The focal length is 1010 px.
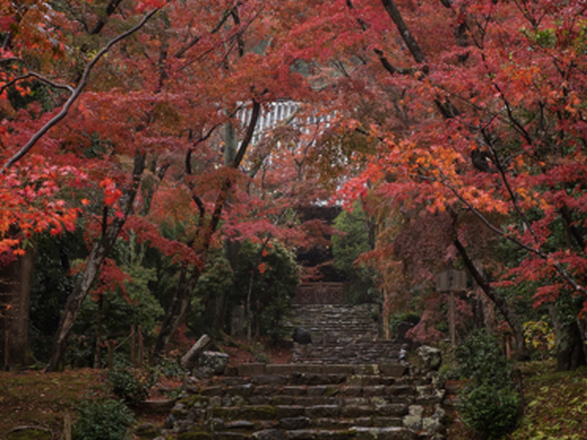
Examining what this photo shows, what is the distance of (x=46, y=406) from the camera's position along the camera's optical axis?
17.9 metres

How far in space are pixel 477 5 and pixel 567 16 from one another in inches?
69.8

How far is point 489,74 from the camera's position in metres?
13.1

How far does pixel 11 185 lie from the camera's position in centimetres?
1034

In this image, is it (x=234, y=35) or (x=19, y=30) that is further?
(x=234, y=35)

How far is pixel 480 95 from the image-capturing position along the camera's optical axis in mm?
13611

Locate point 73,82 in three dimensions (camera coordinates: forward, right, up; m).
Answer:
(16.13, -3.55, 2.21)

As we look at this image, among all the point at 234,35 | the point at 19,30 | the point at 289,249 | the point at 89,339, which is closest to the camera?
the point at 19,30

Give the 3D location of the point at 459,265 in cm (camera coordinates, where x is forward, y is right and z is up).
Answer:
(1985, 323, -90)

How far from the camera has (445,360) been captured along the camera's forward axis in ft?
64.8

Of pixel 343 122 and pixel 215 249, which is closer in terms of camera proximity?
pixel 343 122

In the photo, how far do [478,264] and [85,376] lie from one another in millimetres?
7877

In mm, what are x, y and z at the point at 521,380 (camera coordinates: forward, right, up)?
(17817, 3973, -2819)

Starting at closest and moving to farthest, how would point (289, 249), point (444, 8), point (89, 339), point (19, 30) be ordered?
point (19, 30) < point (444, 8) < point (89, 339) < point (289, 249)

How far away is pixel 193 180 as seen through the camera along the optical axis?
1913 centimetres

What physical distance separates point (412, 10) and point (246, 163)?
16.0 m

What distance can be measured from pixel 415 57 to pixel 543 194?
2668 mm

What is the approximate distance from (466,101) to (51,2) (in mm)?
6204

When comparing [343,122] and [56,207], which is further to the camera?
[343,122]

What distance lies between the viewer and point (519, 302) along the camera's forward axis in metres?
19.5

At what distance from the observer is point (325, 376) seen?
746 inches

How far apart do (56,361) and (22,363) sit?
1.68 metres

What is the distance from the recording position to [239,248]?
28.9m
